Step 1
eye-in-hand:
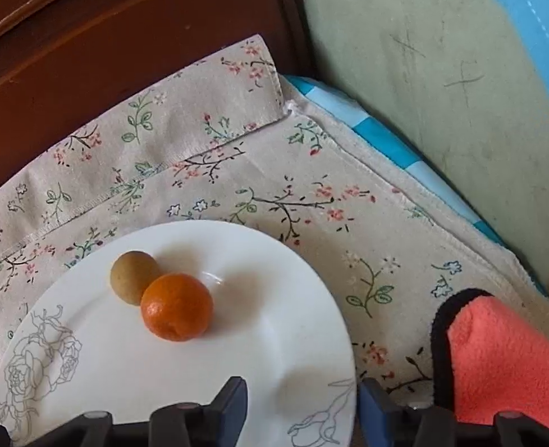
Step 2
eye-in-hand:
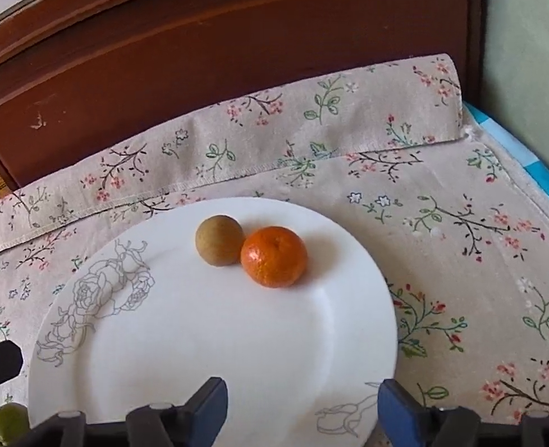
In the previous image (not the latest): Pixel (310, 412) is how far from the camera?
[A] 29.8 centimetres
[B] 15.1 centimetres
B

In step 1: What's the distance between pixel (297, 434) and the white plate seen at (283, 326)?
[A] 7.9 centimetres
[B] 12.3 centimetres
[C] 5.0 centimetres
C

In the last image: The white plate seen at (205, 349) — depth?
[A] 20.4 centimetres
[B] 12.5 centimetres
A

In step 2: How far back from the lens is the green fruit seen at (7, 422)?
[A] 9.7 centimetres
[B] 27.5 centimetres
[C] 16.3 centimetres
C

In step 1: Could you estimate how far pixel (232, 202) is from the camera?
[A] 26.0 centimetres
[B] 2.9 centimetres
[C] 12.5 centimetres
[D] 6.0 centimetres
A

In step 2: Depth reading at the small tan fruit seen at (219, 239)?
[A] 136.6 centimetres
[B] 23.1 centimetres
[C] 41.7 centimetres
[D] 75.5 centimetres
B

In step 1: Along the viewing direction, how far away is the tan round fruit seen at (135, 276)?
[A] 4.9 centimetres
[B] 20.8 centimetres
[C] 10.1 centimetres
B

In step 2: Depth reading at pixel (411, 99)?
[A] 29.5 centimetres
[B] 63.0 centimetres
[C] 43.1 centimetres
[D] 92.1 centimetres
A

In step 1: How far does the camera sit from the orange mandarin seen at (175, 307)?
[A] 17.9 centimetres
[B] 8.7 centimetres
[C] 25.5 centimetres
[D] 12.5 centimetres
A

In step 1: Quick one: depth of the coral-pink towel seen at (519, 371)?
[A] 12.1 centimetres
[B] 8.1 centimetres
A

